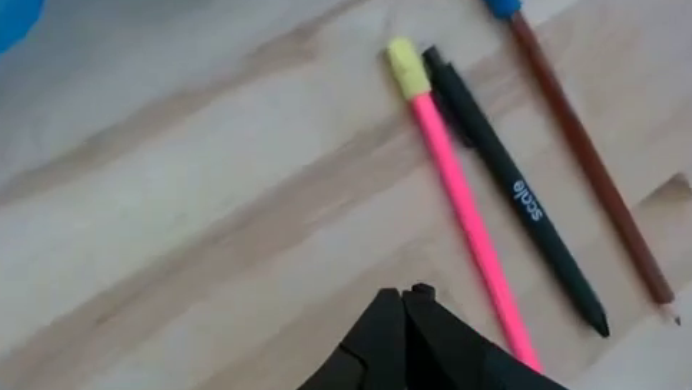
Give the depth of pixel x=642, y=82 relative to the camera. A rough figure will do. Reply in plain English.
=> The range from the camera to pixel x=642, y=82 is 20 cm.
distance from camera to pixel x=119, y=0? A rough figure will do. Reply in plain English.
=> Pixel x=119, y=0 appears at a camera distance of 16 cm.
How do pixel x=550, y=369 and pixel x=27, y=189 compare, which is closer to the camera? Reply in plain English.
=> From the camera's viewpoint, the closer of pixel x=550, y=369 and pixel x=27, y=189 is pixel x=27, y=189.
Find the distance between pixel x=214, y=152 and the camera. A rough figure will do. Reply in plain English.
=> Looking through the camera, pixel x=214, y=152 is about 17 cm away.
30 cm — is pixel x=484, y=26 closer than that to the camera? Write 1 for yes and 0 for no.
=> 1
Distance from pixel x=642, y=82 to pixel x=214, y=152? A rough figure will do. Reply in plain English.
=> Going straight from pixel x=214, y=152 to pixel x=642, y=82 covers 18 cm.
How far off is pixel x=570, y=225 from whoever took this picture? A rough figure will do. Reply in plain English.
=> Pixel x=570, y=225 lies at roughly 19 cm from the camera.
